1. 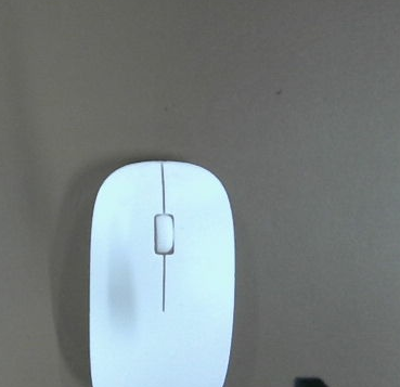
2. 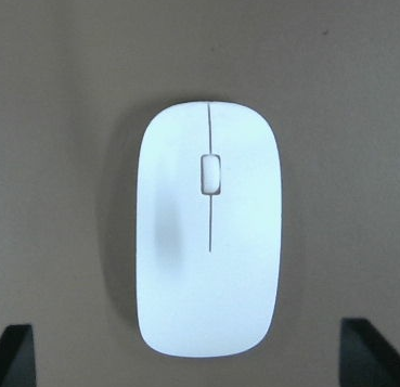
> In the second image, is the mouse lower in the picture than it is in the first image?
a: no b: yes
a
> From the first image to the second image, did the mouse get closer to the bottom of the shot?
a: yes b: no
b
